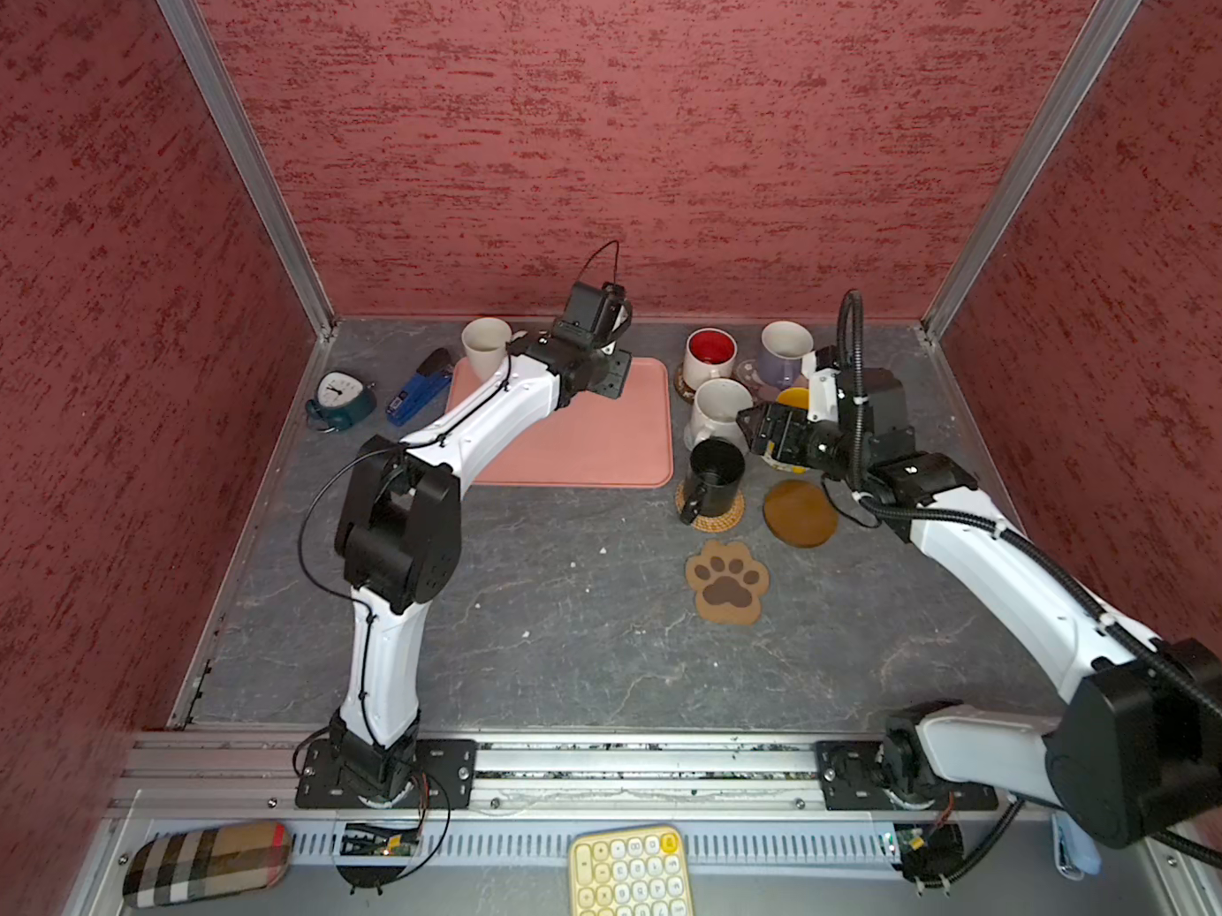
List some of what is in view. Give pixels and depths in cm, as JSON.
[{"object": "black mug", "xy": [716, 467], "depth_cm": 96.5}, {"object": "lavender mug", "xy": [785, 343], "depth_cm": 113.6}, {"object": "woven rattan coaster", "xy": [723, 522], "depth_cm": 97.2}, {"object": "brown paw print coaster", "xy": [729, 582], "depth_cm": 91.2}, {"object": "white mug", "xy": [717, 402], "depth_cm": 103.3}, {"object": "white mug red inside", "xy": [709, 352], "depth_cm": 108.7}]
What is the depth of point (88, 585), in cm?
71.0
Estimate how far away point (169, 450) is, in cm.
84.2
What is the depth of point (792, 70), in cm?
88.7
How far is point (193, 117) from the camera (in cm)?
90.4
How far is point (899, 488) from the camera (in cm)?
58.7
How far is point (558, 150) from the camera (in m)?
0.99
